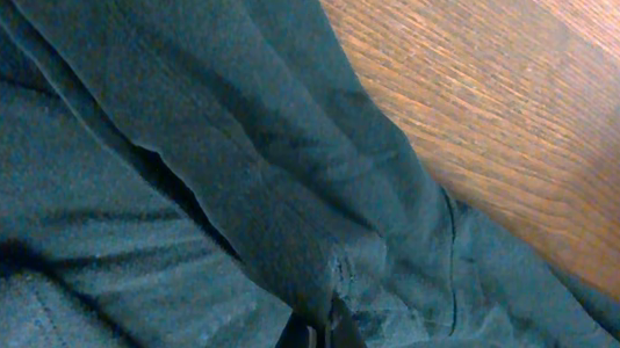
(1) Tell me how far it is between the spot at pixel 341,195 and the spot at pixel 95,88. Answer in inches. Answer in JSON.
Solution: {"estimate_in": 3.7}
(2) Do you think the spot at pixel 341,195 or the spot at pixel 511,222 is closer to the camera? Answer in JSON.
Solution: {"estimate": "spot at pixel 341,195"}
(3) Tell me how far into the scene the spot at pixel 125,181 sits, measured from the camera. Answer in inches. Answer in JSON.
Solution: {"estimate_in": 5.0}
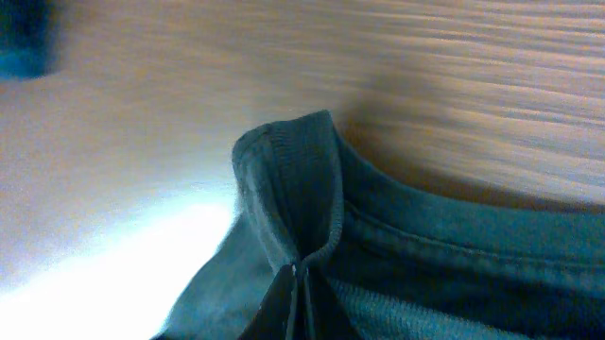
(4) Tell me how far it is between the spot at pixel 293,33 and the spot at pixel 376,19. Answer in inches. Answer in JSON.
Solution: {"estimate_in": 1.4}
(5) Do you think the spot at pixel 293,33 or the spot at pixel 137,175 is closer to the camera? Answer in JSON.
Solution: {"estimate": "spot at pixel 293,33"}
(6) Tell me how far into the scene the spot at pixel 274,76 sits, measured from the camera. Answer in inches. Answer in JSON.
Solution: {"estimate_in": 5.6}
